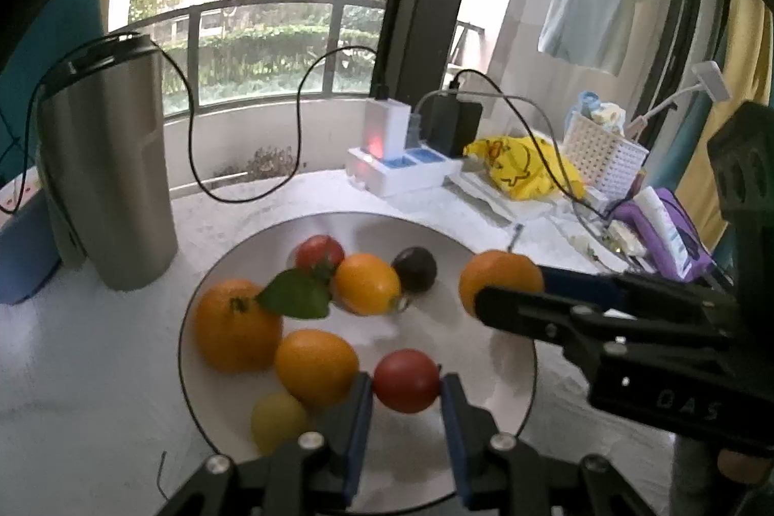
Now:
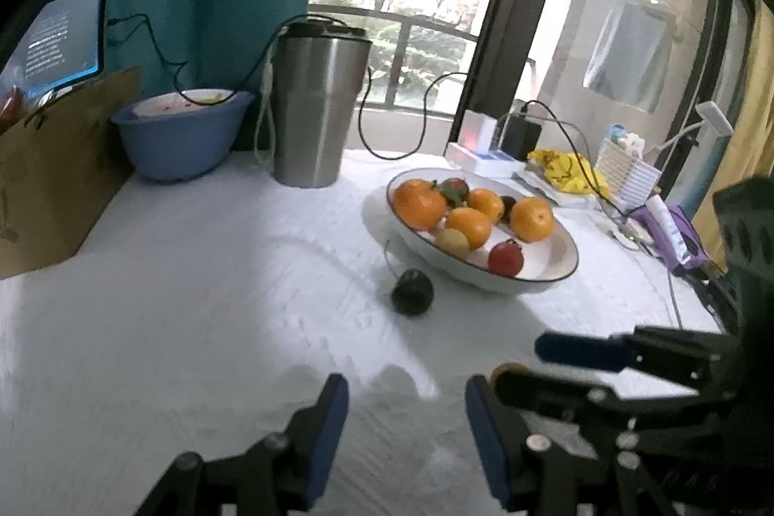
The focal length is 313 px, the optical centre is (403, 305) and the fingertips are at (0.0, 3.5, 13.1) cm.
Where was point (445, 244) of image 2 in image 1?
[256, 428]
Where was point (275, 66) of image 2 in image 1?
[41, 147]
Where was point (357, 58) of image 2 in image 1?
[133, 88]
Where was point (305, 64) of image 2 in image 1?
[69, 130]
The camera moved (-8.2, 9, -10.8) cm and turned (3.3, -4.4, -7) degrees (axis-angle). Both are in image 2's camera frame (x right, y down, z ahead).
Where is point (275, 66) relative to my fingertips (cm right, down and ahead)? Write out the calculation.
Same point in image 1: (41, 147)
Lens distortion: too large to triangulate
Estimated depth ≈ 19.0 cm
Right of the camera ≈ -10.9 cm
Down from the camera ≈ -20.2 cm
Offset = (right, down, depth) − fingertips = (-10.9, -20.2, 19.0) − (0.0, 3.5, 13.1) = (-10.9, -23.7, 5.9) cm
Between the fingers? no
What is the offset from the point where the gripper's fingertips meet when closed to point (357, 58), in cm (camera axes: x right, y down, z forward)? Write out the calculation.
Same point in image 1: (133, 88)
Lens distortion: too large to triangulate
Estimated depth ≈ 20.2 cm
Right of the camera ≈ -3.9 cm
Down from the camera ≈ -20.8 cm
Offset = (right, down, depth) − fingertips = (-3.9, -20.8, 20.2) − (0.0, 3.5, 13.1) = (-3.9, -24.3, 7.1) cm
Between the fingers? no
